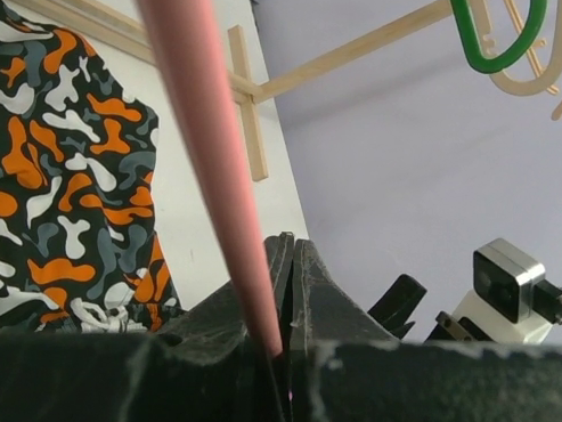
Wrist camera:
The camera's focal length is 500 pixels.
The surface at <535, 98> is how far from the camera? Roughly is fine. Depth: 0.74 m.
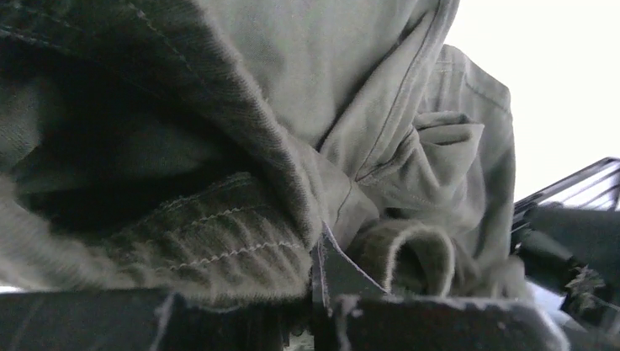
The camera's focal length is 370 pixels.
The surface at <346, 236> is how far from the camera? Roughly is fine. Depth: 0.20 m.
